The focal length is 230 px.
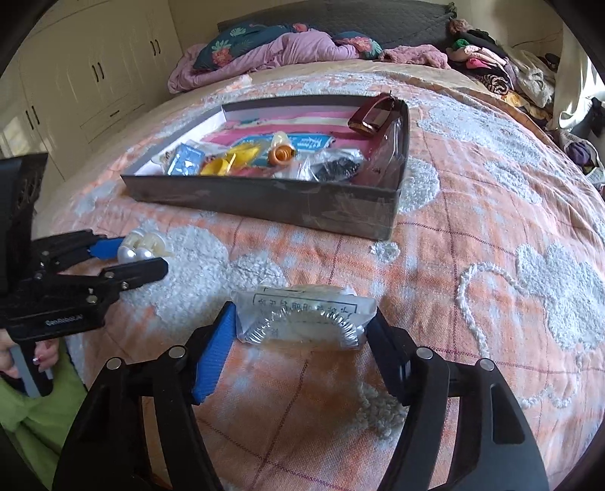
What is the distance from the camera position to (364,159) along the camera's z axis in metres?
0.157

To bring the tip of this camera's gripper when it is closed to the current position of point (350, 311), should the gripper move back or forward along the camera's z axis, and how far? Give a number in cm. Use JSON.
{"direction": "back", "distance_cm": 2.9}

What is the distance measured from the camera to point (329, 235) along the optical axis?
0.156 meters

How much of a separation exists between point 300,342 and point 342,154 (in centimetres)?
12.7

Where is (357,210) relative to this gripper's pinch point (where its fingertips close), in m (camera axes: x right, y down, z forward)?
(0.032, -0.058, 0.003)

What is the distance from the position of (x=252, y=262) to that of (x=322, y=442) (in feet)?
0.390

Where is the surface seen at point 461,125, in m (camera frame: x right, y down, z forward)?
(0.251, -0.191, 0.261)

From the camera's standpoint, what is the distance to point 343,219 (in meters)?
0.143

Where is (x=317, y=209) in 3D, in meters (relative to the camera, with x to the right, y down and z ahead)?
(0.010, -0.024, 0.144)

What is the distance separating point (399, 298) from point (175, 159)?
8.57 inches

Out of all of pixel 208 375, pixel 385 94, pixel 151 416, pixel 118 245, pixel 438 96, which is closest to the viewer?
pixel 208 375

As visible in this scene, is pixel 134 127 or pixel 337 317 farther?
pixel 134 127

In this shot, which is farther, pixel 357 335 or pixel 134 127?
pixel 134 127

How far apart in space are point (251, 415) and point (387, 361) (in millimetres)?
71

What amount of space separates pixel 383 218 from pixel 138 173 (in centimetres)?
29.1

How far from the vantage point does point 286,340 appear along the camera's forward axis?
109 millimetres

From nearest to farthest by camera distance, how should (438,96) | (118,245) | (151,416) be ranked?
1. (151,416)
2. (118,245)
3. (438,96)

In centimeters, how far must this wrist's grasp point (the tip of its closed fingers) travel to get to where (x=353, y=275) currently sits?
3.7

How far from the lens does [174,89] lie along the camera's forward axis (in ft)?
4.027

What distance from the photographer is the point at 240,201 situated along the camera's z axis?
0.548 ft

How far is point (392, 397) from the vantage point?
0.084 m

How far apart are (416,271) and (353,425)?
92 millimetres

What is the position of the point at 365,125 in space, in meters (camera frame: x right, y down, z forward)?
(0.071, -0.134, 0.221)

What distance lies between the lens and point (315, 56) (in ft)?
3.455

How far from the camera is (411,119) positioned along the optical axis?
0.278 meters

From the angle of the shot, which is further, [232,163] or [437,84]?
[437,84]

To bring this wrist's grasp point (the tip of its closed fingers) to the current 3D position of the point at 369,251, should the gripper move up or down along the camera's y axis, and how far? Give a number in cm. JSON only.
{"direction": "up", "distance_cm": 3.4}
